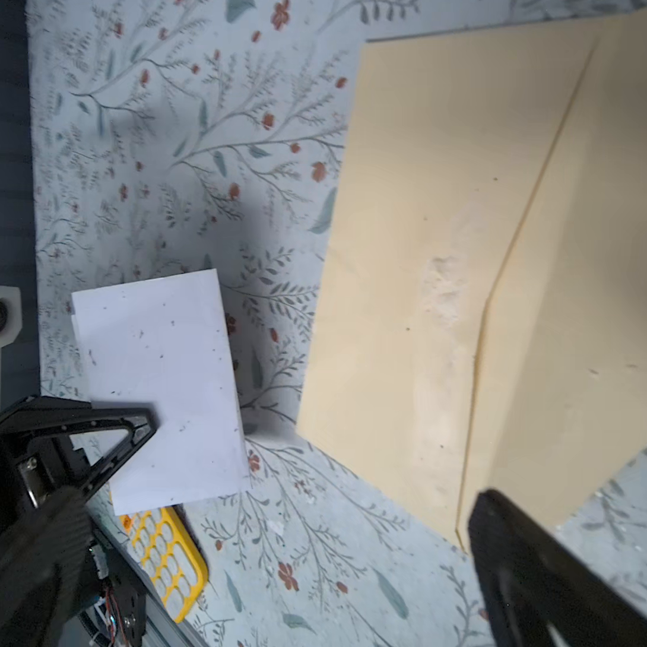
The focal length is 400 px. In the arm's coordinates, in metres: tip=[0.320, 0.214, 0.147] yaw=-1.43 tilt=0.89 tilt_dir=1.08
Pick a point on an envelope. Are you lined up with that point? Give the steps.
Envelope: at (502, 367)
Spot straight below the gripper: (470, 400)
Offset right in the picture ≈ 0.014 m
Offset up in the picture ≈ 0.015 m
Picture right, in the arm's axes = (cos(yaw), sin(yaw)) = (cos(-1.43), sin(-1.43)) = (0.140, -0.990)
Picture up, in the arm's axes = (-sin(yaw), cos(yaw)) = (0.990, 0.140)
Move = offset right · picture right + offset up · picture up = 0.014 · (0.140, -0.990) + 0.015 · (0.990, 0.140) = (0.017, -0.012) m
Target = tip + move = (0.320, 0.214) + (0.017, -0.012) = (0.337, 0.202) m
Length of the move = √(0.017² + (-0.012)²) = 0.021 m
Lined up (within 0.02 m)? 0.021 ≥ 0.02, so no
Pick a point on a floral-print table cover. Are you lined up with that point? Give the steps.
Floral-print table cover: at (197, 41)
Spot straight below the gripper: (470, 400)
Offset right in the picture ≈ -0.194 m
Offset up in the picture ≈ 0.232 m
Picture right, in the arm's axes = (cos(yaw), sin(yaw)) = (cos(-1.43), sin(-1.43)) = (0.140, -0.990)
Picture up, in the arm's axes = (-sin(yaw), cos(yaw)) = (0.990, 0.140)
Move = offset right · picture right + offset up · picture up = -0.194 · (0.140, -0.990) + 0.232 · (0.990, 0.140) = (0.203, 0.225) m
Target = tip + move = (0.320, 0.214) + (0.203, 0.225) = (0.523, 0.439) m
Length of the move = √(0.203² + 0.225²) = 0.303 m
Lined up (within 0.02 m)? 0.303 ≥ 0.02, so no
